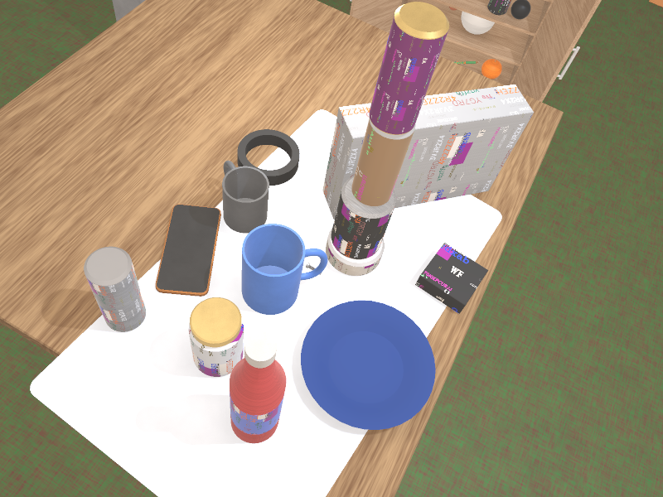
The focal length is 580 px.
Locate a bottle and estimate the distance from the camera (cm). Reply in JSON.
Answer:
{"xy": [257, 390], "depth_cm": 58.3}

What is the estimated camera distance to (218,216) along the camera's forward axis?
879 mm

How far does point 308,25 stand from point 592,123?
61.46 inches

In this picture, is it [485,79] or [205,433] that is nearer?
[205,433]

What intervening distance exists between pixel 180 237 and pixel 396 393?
1.247ft

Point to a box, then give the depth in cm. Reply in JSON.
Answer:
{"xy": [439, 146], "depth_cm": 83.7}

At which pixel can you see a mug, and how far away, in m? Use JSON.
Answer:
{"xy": [275, 258], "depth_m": 0.834}

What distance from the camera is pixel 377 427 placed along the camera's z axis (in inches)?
28.51

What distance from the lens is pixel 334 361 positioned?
0.783 m

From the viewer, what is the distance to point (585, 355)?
68.04 inches

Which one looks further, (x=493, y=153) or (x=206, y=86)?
(x=206, y=86)

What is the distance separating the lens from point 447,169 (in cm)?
89.4

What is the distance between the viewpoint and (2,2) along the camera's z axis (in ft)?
7.276

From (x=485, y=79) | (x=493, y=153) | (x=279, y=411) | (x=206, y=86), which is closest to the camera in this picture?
(x=279, y=411)

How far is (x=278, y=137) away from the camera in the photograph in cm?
96.2

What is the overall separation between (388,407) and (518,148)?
0.560m

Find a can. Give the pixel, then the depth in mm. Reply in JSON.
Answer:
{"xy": [379, 166], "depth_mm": 684}

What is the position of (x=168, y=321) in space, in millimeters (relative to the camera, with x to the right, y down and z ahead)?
(-220, 99, 786)

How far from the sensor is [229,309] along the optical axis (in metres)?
0.689

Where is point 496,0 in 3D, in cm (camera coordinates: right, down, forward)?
(58.9, -88.4, 207.2)

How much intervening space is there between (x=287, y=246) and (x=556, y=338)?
1232 mm
